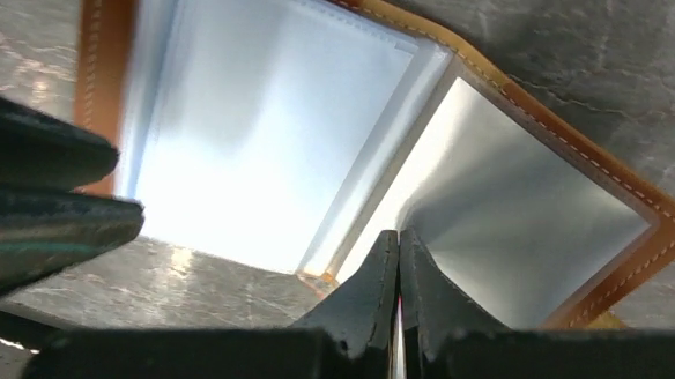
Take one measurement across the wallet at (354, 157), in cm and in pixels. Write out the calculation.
True size ≈ 18.3 cm
Edge pixels: (81, 36), (638, 284)
Size in pixels = √((638 − 81)² + (284 − 36)²) = 610 px
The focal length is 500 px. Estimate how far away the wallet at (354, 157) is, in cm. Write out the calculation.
Depth = focal length × true size / size in pixels = 500 × 18.3 / 610 = 15.0 cm
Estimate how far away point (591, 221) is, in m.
0.148
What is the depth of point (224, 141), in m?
0.149
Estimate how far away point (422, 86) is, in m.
0.134
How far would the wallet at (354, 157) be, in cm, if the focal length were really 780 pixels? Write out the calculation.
Depth = focal length × true size / size in pixels = 780 × 18.3 / 610 = 23.4 cm
